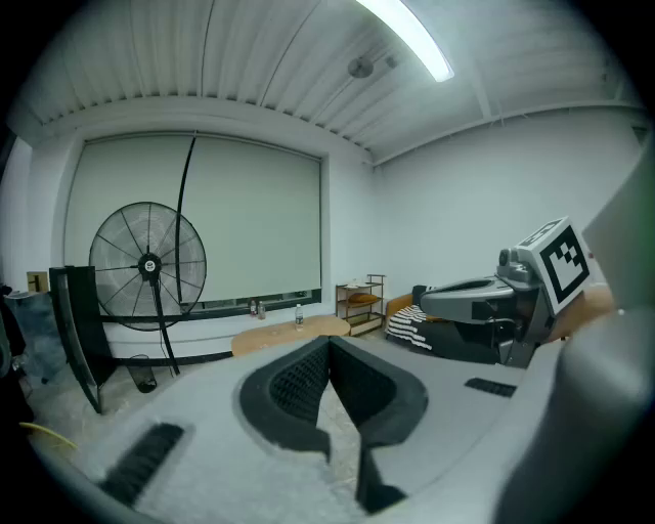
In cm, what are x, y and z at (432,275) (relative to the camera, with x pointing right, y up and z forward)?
(148.4, -20.0, 196.9)

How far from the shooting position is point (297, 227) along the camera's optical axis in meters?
2.020

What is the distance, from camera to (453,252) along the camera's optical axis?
172.7cm

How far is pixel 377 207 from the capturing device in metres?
2.632

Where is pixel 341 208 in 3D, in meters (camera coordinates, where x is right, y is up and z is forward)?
(0.183, 0.780, 2.169)

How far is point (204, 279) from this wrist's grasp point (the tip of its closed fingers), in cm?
117.7

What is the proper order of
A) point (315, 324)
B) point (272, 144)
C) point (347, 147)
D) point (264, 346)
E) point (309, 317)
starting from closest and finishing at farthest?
point (264, 346), point (315, 324), point (309, 317), point (272, 144), point (347, 147)

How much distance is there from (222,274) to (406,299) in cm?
232.2

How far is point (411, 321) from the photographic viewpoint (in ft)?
5.005

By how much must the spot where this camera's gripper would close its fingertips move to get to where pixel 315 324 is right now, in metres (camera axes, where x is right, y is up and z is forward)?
(-0.131, -0.549, 1.298)

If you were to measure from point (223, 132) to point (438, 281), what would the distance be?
3434 mm

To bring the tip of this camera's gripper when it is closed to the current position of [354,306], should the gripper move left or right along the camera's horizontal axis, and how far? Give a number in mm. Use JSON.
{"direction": "right", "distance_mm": 330}

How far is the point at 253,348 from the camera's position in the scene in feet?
3.152

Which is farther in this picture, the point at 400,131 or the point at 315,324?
the point at 400,131

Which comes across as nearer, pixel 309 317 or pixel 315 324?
pixel 315 324

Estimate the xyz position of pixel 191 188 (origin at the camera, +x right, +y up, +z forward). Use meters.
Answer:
(-1.495, 0.801, 1.268)

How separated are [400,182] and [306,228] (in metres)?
1.753

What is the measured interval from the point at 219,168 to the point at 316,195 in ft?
4.380

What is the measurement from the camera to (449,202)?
1.721 m

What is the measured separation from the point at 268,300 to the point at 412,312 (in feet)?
6.339

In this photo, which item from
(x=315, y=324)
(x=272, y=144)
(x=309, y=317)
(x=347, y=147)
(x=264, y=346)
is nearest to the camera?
(x=264, y=346)

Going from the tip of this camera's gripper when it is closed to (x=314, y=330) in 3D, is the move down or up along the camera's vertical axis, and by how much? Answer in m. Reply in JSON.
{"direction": "down", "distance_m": 0.552}

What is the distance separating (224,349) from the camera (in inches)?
52.65

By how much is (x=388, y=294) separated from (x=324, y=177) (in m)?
2.162

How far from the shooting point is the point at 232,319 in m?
1.562

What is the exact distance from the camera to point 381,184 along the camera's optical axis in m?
2.563

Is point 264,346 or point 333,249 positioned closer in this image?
point 264,346
